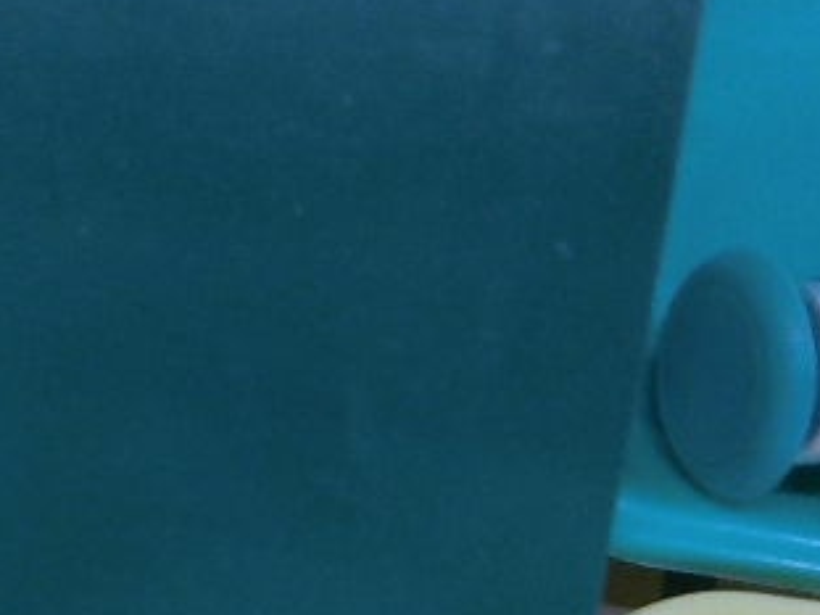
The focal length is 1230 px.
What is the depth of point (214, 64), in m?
0.136
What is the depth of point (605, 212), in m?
0.142
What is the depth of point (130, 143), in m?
0.136
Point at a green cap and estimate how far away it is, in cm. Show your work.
Position in the image: (736, 344)
Endpoints: (720, 498), (754, 258)
Size in pixels = √((754 − 720)² + (498 − 258)²) = 242 px
Actual size ≈ 3.7 cm
Distance from the camera = focal length × actual size / size in pixels = 1230 × 3.7 / 242 = 18.8 cm
